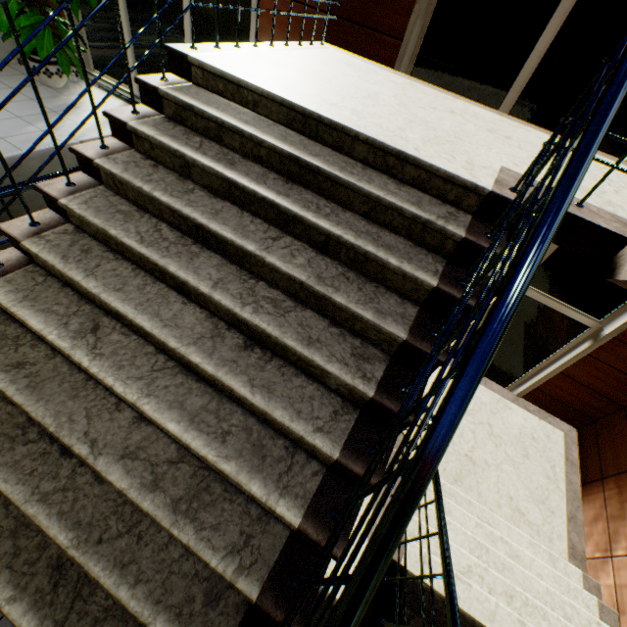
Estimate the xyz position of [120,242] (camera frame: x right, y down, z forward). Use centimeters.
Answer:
(-116, -43, 188)

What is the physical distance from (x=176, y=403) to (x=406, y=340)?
1.25 m

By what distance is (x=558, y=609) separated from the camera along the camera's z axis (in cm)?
308

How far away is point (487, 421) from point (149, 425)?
5.01 metres

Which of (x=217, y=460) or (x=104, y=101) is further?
(x=104, y=101)

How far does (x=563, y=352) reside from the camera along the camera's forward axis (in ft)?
15.6

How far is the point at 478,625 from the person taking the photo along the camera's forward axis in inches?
96.4

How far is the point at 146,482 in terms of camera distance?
156cm

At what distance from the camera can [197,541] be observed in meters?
1.45

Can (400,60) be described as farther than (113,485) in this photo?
Yes

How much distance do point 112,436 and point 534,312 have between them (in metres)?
5.32

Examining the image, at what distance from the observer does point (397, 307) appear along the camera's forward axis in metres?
1.76

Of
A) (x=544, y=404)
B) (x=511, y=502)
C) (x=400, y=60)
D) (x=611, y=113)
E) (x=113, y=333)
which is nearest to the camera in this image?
(x=611, y=113)

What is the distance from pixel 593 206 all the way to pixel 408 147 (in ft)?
4.12

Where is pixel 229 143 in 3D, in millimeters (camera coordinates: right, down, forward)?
(-579, -1174, 2166)

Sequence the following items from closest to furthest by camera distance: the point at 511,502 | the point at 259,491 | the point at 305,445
the point at 259,491
the point at 305,445
the point at 511,502

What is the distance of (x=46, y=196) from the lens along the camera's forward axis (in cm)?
201

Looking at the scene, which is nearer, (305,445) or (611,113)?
(611,113)

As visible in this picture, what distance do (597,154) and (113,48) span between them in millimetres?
7591

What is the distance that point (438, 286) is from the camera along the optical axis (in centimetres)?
167

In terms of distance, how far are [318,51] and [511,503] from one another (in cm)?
603

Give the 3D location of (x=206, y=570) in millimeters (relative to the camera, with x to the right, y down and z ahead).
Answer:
(-521, 1250, 1523)

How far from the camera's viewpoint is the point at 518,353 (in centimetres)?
517
